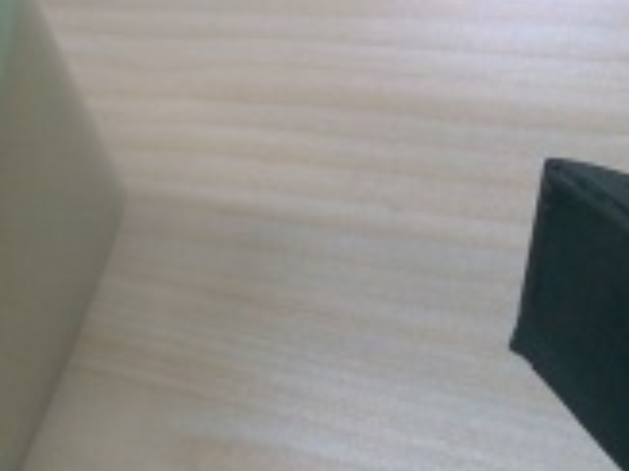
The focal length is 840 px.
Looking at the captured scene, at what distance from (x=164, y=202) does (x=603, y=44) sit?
0.370ft

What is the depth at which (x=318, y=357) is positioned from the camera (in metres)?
0.184

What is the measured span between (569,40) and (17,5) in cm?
13.5

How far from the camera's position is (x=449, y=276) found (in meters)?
0.189

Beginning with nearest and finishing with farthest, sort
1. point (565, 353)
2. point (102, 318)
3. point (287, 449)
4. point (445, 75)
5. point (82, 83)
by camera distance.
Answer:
point (565, 353) → point (287, 449) → point (102, 318) → point (445, 75) → point (82, 83)

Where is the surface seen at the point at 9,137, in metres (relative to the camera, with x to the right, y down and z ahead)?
(-0.060, -0.019, 0.159)

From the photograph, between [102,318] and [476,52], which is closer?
[102,318]

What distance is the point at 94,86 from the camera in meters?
0.238

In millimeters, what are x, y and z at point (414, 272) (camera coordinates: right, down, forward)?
(20, 7, 191)

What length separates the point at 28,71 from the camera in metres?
0.162

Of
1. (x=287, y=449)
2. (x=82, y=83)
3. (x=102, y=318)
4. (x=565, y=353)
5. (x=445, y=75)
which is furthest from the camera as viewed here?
(x=82, y=83)

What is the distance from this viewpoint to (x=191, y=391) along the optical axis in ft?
0.601

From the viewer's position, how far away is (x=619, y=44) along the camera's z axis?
0.215m

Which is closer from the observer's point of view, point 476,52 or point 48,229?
point 48,229

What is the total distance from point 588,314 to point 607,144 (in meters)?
0.117

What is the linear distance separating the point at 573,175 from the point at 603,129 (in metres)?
0.113

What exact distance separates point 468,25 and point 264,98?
5.6cm

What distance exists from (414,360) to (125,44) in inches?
5.10

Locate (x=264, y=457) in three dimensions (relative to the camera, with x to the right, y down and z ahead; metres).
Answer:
(-0.011, 0.044, 0.174)

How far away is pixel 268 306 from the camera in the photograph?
0.628 feet

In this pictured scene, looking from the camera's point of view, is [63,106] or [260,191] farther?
[260,191]

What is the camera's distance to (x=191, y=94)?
229mm

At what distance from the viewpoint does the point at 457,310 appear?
0.605 feet
